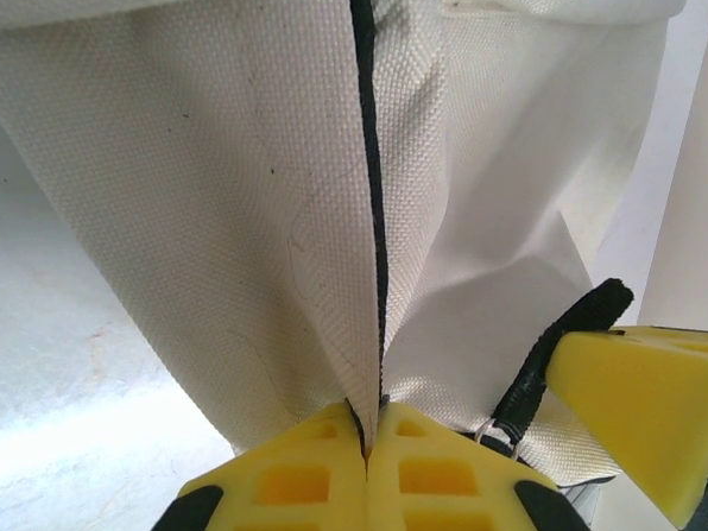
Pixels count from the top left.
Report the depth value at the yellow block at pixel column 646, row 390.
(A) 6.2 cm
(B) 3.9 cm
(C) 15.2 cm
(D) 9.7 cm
(D)
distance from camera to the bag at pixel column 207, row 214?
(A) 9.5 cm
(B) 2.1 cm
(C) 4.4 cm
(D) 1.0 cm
(A)
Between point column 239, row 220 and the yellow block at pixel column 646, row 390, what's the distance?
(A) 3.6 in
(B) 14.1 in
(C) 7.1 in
(A)
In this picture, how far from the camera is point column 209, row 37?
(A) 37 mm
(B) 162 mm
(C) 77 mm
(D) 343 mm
(C)
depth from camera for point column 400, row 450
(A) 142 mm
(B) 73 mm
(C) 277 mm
(B)
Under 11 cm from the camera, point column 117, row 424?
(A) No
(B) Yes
(A)
